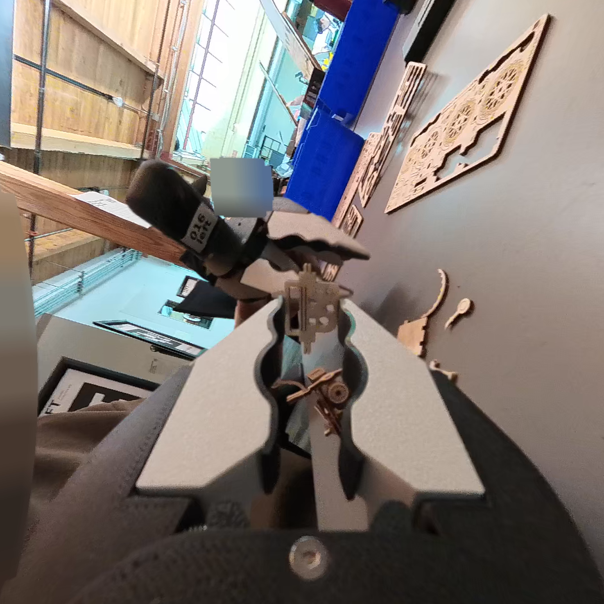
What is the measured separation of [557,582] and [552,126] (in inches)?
8.12

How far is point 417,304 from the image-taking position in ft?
0.784

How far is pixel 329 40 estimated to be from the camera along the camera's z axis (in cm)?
451.4

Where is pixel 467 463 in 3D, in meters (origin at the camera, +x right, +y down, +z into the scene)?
(0.035, 0.034, 0.064)

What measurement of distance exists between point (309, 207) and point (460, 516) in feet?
2.128

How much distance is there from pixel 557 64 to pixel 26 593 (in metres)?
0.289

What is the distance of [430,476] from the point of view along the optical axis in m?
0.062

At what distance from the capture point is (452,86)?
0.326 metres

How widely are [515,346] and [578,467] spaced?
5.4cm

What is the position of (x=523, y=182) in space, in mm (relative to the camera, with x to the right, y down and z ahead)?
(119, -62, 179)

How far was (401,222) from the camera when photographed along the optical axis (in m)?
0.324

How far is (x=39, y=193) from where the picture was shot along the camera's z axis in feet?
6.323

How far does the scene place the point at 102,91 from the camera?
15.501 ft

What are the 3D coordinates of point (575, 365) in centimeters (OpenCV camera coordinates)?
(10.0, 2.4, 11.4)

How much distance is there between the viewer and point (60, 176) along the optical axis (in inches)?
171.08

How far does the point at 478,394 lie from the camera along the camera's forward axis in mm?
152

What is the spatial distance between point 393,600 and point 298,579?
14 mm
